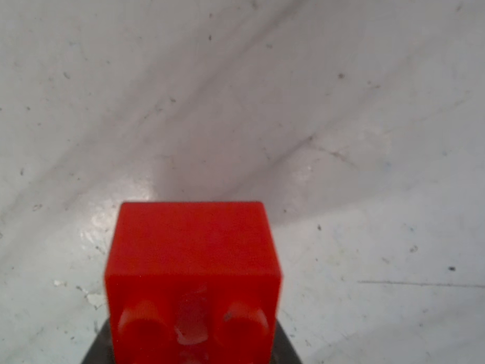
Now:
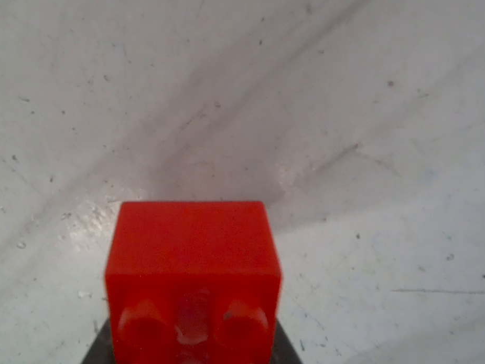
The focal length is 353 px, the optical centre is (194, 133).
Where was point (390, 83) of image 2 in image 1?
[340, 76]
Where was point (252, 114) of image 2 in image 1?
[207, 108]
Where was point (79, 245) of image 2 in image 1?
[52, 235]
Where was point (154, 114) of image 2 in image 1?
[113, 109]
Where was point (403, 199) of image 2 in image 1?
[362, 191]
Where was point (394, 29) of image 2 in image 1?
[341, 21]
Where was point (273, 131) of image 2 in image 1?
[228, 124]
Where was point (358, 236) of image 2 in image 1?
[320, 228]
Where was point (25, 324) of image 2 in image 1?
[6, 311]
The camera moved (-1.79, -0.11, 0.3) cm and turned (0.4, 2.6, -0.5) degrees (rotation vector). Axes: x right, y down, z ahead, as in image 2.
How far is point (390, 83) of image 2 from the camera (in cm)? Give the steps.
In image 1: (340, 76)
Lens distortion: small
With the camera's turn undone = (340, 76) rotated by (-0.4, -2.6, 0.5) degrees = (322, 81)
Parallax in x = 322 - 390 = -68 px
Pixels from centre = 322 - 194 = 128 px
Depth = (focal length · move right - pixels from centre · move ahead) / parallax = (353 · (-1.79) - 128 · 0.3) / (-68) = (-631.87 - 38.4) / (-68) = -670.27 / (-68) = 9.9 cm
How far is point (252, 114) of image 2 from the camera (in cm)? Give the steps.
In image 1: (207, 108)
Lens distortion: small
With the camera's turn undone = (207, 108) rotated by (-0.4, -2.6, 0.5) degrees = (191, 111)
Parallax in x = 191 - 252 = -61 px
Pixels from centre = 191 - 194 = -3 px
Depth = (focal length · move right - pixels from centre · move ahead) / parallax = (353 · (-1.79) - (-3) · 0.3) / (-61) = (-631.87 - (-0.9)) / (-61) = -630.97 / (-61) = 10.3 cm
